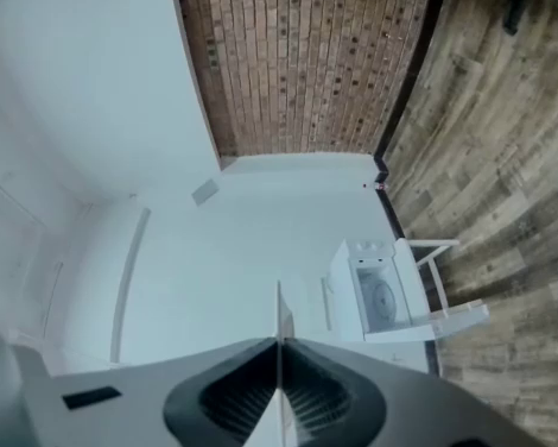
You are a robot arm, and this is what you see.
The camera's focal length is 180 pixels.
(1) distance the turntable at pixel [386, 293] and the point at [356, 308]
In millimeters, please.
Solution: 237 mm
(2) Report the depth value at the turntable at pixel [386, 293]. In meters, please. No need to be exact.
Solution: 0.76 m
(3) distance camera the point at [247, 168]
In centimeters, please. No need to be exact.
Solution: 142 cm
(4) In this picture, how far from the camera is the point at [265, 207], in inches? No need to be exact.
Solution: 54 in
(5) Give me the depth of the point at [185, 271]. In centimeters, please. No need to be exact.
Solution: 109 cm
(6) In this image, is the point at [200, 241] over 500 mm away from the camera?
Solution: yep
